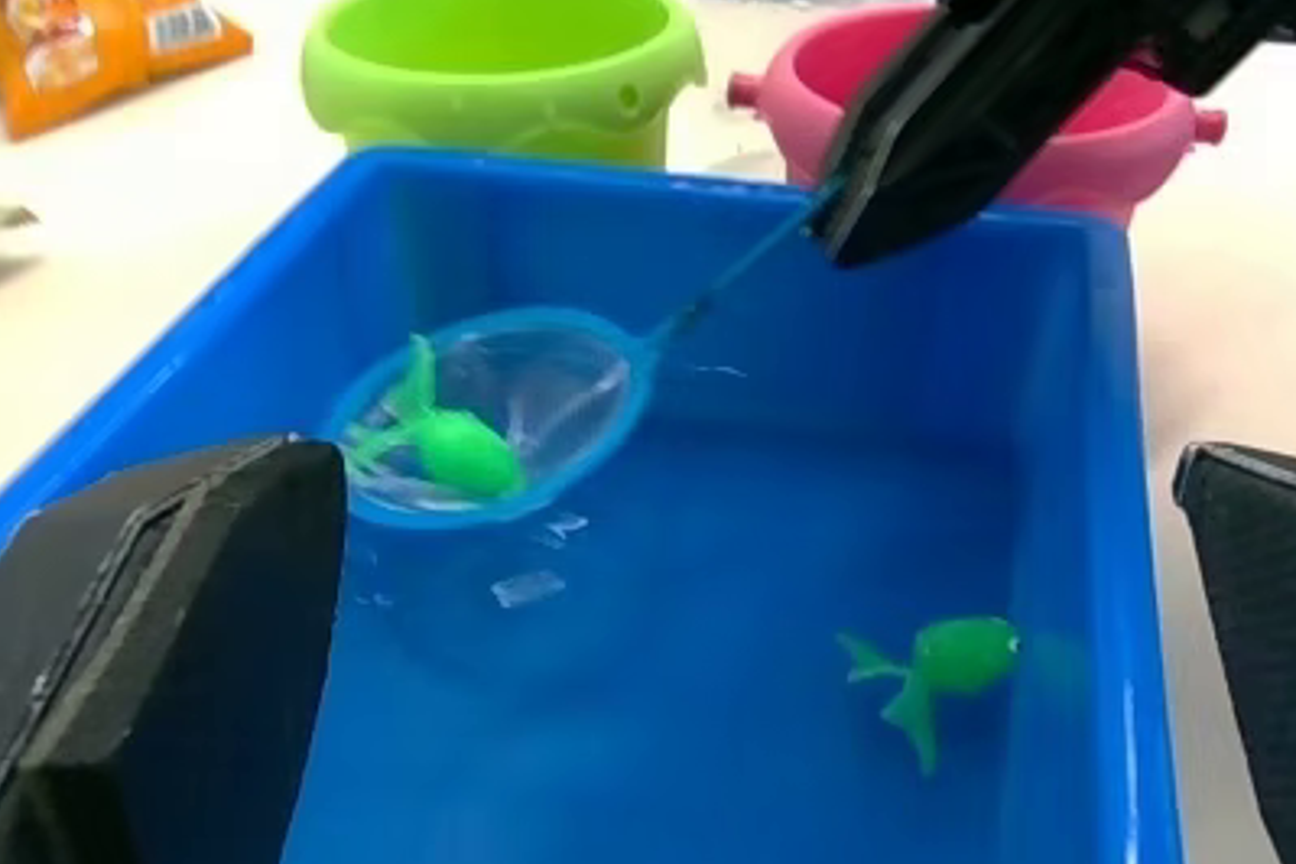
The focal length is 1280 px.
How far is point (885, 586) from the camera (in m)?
0.29
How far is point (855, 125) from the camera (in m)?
0.27
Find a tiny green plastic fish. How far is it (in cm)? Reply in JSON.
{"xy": [959, 654], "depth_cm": 25.8}
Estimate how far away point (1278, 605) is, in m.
0.09
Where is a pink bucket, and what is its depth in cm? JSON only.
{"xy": [1118, 151], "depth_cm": 26.6}
